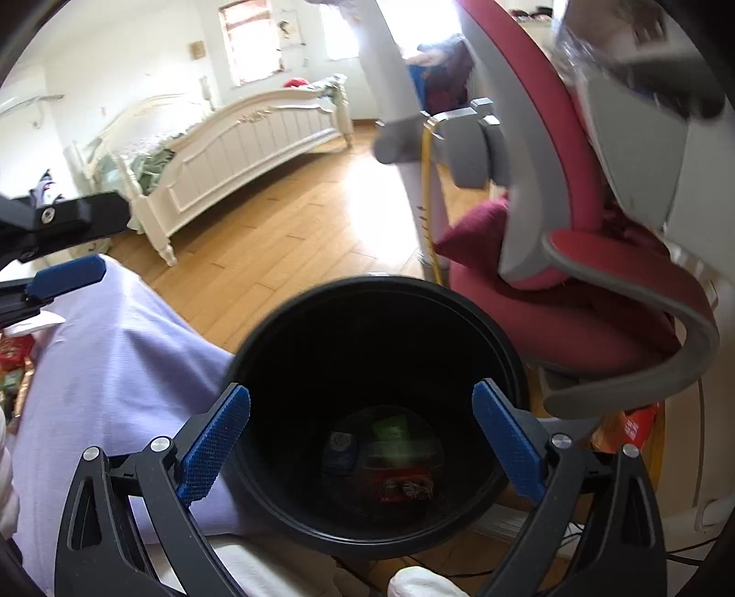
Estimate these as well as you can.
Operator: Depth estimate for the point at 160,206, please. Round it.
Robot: 1.15 m.
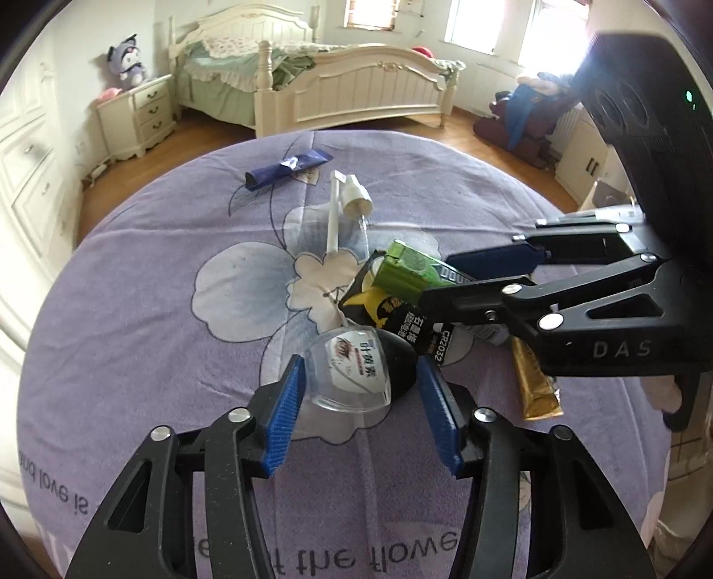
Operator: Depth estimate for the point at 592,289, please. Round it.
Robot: 0.07 m.
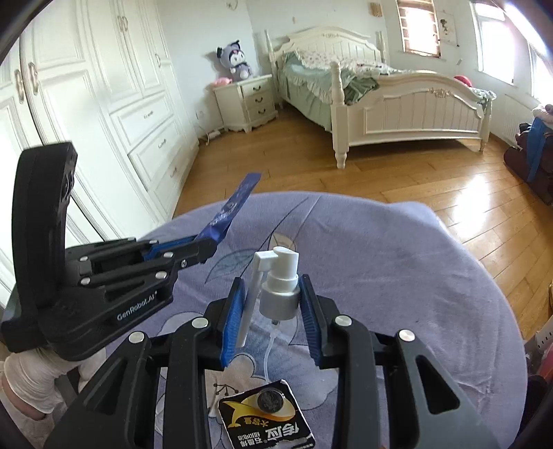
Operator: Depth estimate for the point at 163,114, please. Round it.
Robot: 1.24 m.
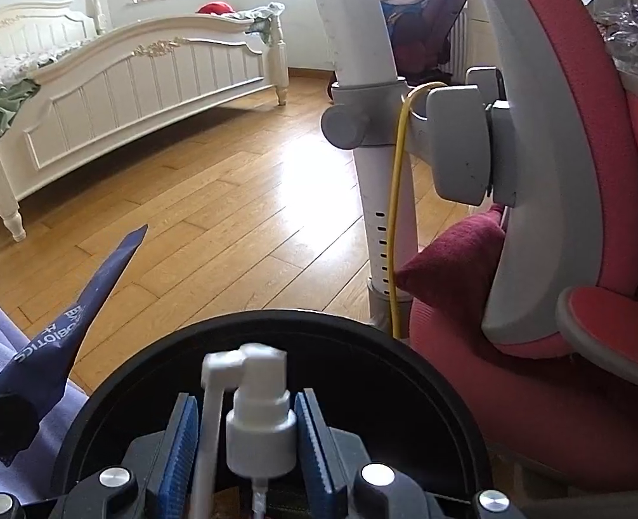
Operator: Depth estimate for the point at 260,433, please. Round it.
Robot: 0.10 m.
